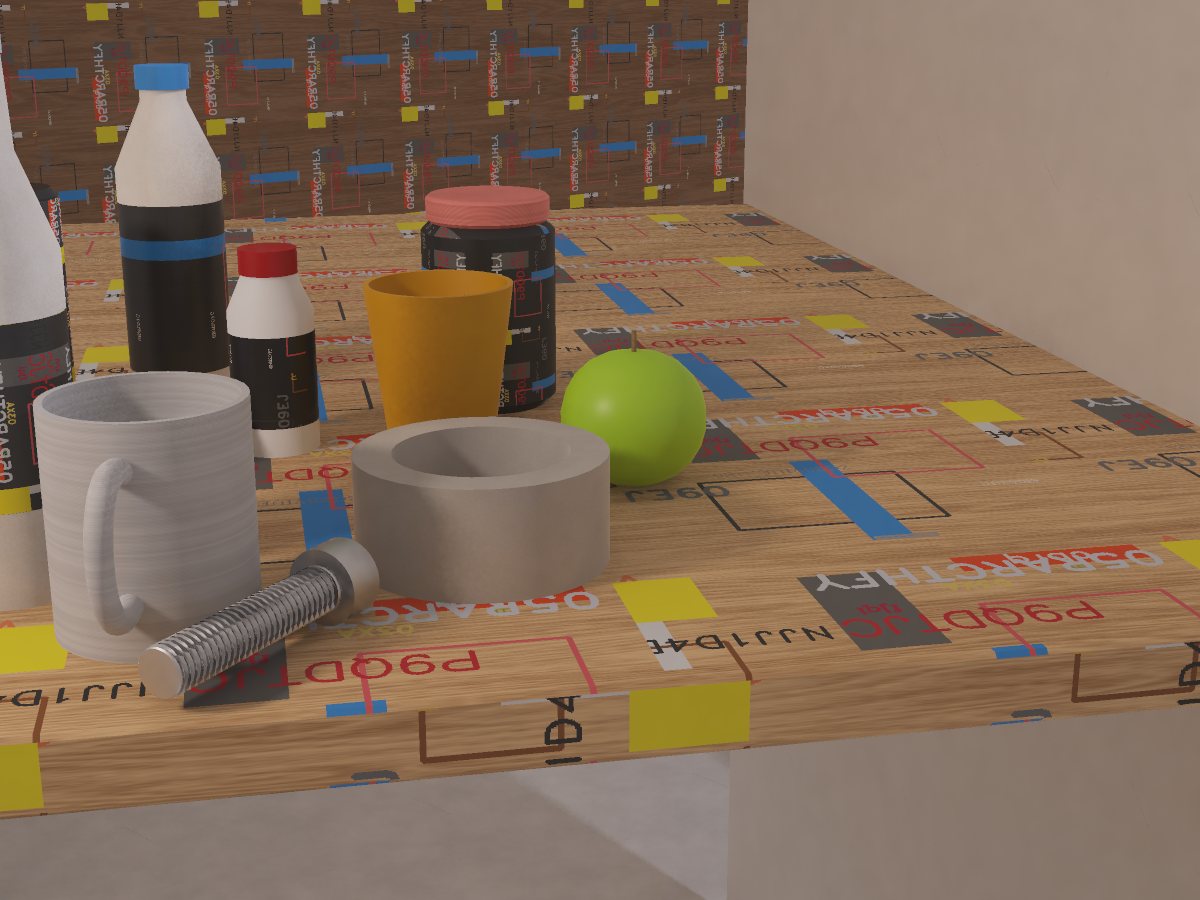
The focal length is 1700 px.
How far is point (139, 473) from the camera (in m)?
0.60
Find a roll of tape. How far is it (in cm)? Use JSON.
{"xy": [483, 516], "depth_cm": 67.1}
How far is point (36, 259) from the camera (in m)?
0.65
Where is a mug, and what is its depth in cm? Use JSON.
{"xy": [155, 504], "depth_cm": 60.9}
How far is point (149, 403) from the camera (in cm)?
67.4
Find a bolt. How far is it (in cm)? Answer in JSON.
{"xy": [265, 617], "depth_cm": 61.5}
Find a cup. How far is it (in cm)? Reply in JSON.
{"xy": [438, 342], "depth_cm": 83.9}
